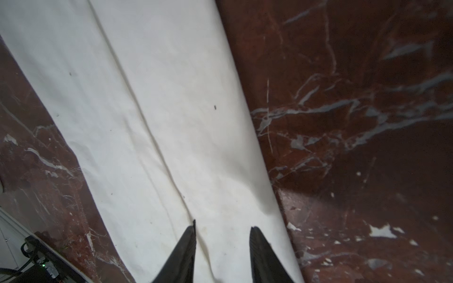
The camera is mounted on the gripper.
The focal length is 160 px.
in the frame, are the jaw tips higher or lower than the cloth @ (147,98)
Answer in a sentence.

The jaw tips are lower in the frame.

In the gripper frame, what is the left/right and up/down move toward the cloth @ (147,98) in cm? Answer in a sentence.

The planar move that aligns the end effector with the cloth @ (147,98) is 5.3 cm to the left and 6.2 cm up.

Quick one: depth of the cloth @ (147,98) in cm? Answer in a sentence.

The distance between the camera and the cloth @ (147,98) comes out to 11.8 cm.

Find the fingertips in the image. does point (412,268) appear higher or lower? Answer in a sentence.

Point (412,268) is lower in the image.

